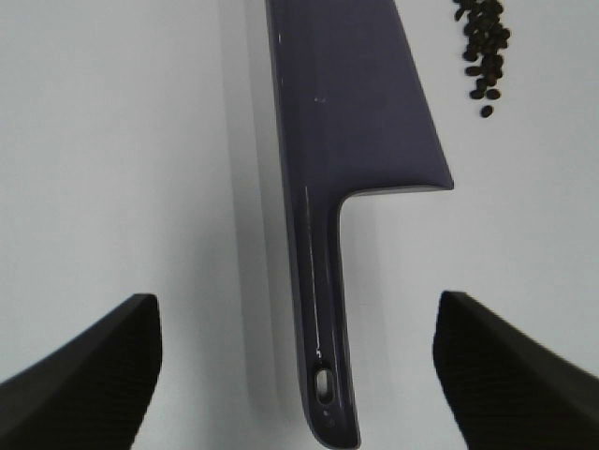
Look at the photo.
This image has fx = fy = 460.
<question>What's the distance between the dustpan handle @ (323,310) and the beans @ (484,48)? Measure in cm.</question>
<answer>Just about 22.0 cm.</answer>
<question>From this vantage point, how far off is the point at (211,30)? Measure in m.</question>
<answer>It's roughly 0.302 m from the lens.</answer>
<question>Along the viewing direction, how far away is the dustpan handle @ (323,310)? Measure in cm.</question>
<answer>Estimated at 28.3 cm.</answer>
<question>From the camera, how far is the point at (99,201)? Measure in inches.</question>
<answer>The depth is 10.7 in.</answer>
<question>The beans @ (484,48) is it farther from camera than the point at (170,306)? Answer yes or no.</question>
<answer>yes</answer>
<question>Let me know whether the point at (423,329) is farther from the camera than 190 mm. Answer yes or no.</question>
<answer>yes</answer>
